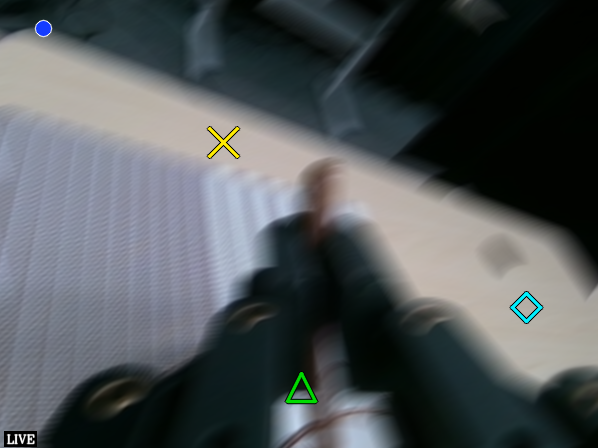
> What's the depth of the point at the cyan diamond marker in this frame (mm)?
482 millimetres
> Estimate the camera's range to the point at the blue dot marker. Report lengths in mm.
1289 millimetres
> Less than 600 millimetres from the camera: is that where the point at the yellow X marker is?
yes
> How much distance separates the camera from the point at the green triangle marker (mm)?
82 millimetres
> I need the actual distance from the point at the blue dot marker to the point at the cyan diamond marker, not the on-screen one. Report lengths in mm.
1560 millimetres
